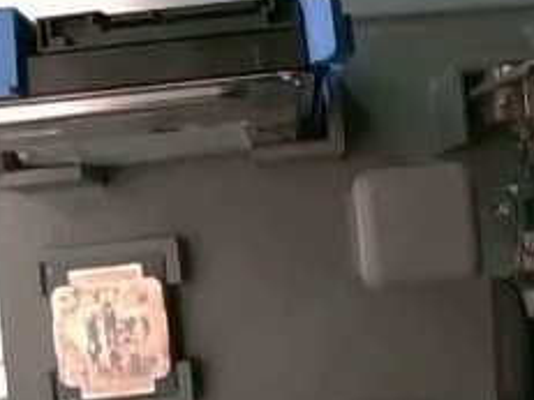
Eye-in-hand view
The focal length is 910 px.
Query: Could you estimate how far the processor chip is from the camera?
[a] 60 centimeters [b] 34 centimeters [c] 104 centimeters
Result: [b] 34 centimeters
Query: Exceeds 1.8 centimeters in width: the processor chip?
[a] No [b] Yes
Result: [b] Yes
